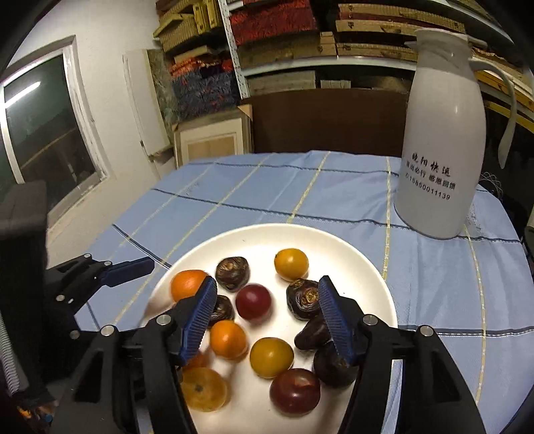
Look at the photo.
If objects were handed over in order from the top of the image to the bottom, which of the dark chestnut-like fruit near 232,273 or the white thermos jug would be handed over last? The dark chestnut-like fruit.
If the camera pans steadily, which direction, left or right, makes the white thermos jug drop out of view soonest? Left.
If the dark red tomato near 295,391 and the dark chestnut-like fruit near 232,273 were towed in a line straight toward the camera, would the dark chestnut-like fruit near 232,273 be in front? No.
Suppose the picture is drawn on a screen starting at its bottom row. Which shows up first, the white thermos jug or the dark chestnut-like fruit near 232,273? The dark chestnut-like fruit.
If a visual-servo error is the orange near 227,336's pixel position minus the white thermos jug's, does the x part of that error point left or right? Left.
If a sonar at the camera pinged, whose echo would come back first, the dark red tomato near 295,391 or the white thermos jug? The dark red tomato.
